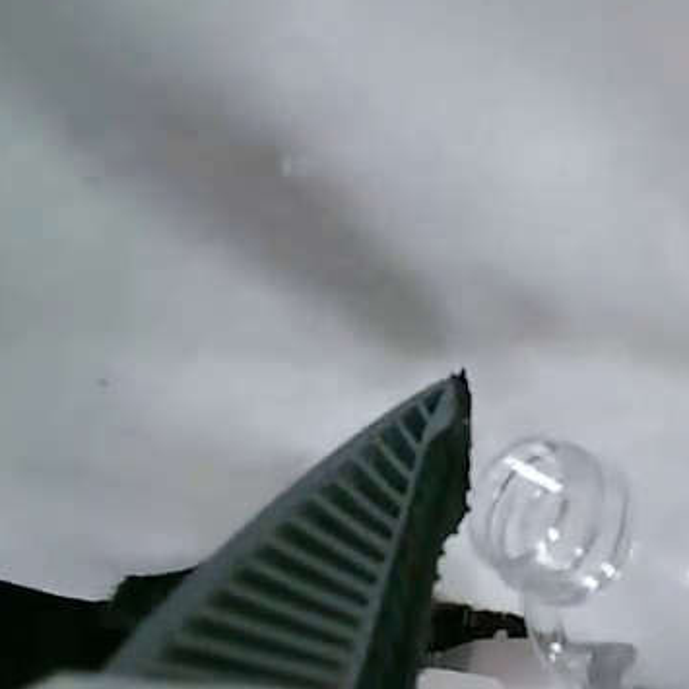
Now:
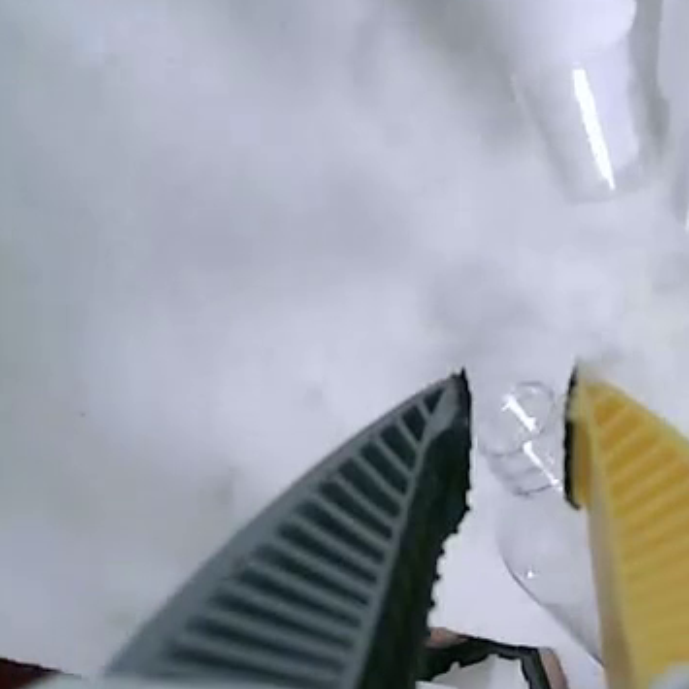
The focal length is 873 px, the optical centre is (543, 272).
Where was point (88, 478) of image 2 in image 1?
[103, 443]
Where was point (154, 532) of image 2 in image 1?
[181, 499]
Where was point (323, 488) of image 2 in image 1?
on the gripper
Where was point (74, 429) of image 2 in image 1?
[94, 394]
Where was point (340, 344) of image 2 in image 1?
[529, 347]
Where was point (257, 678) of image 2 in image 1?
on the gripper
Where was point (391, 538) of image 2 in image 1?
on the gripper
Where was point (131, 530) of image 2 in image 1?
[150, 495]
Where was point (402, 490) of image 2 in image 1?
on the gripper
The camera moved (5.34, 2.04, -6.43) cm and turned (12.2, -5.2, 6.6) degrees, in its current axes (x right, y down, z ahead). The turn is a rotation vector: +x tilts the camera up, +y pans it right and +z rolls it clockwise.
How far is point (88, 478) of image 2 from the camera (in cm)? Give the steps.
Match in image 1: (103, 443)
Lens distortion: small
Corrected for the turn = (103, 443) rotated by (-12.2, 5.2, -6.6) degrees = (204, 684)
Disparity in y = 684 - 478 = 206 px
Pixels from centre = 684 - 272 = 412 px
Depth = (focal length × move down - pixels from centre × move ahead) / disparity = (873 × 2.04 - 412 × (-6.43)) / 206 = (1780.92 - (-2649.16)) / 206 = 4430.08 / 206 = 21.5 cm
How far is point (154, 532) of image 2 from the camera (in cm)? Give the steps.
Match in image 1: (181, 499)
Lens distortion: small
Corrected for the turn = (181, 499) rotated by (-12.2, 5.2, -6.6) degrees = (284, 740)
Disparity in y = 740 - 532 = 208 px
Pixels from centre = 740 - 272 = 468 px
Depth = (focal length × move down - pixels from centre × move ahead) / disparity = (873 × 2.04 - 468 × (-6.43)) / 208 = (1780.92 - (-3009.24)) / 208 = 4790.16 / 208 = 23.0 cm
